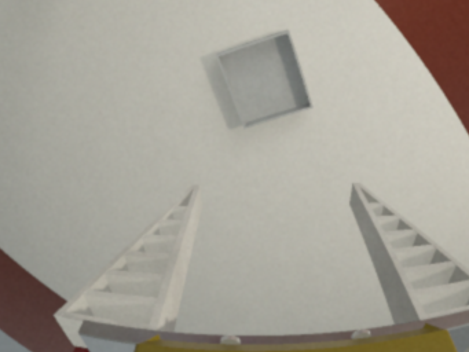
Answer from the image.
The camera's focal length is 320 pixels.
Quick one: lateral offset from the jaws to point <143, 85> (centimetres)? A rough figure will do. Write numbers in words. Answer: Eighteen centimetres left.
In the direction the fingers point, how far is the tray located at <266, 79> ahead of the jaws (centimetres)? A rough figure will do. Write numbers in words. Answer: Thirty-one centimetres.
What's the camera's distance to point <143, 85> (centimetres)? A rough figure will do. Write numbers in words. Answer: Forty-six centimetres.
